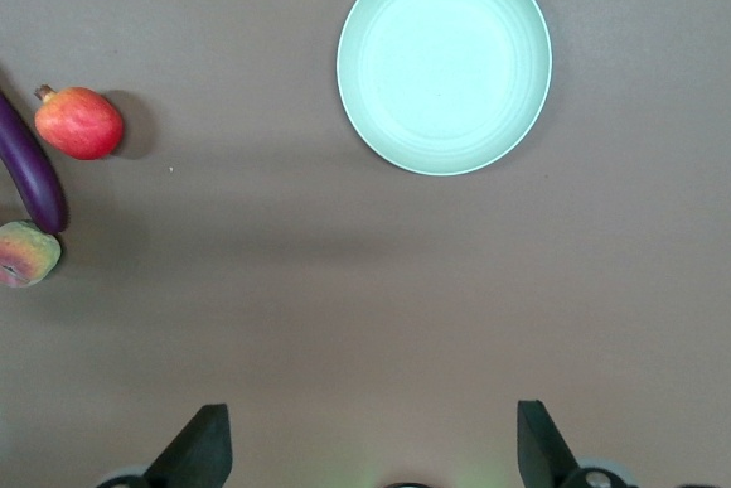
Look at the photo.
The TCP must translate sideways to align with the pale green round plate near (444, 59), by 0.055 m to the right.
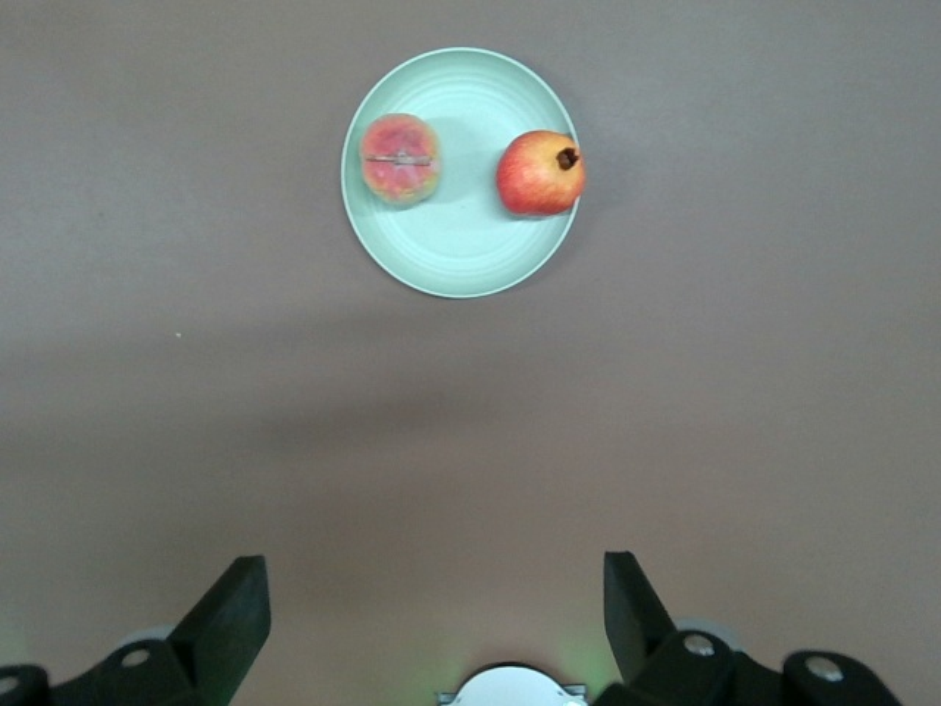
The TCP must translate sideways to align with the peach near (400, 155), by 0.050 m to the left.
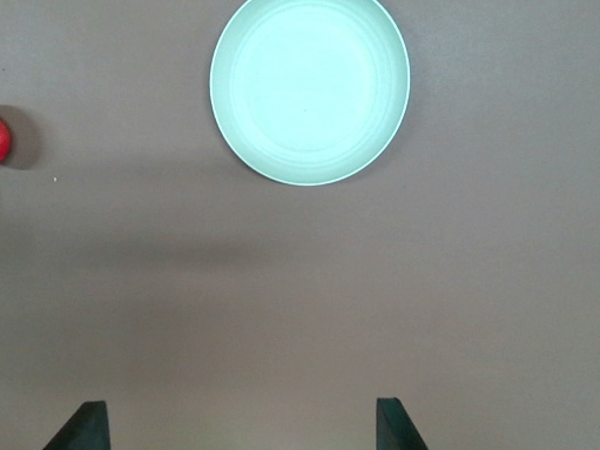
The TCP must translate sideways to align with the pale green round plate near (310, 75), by 0.058 m to the right.
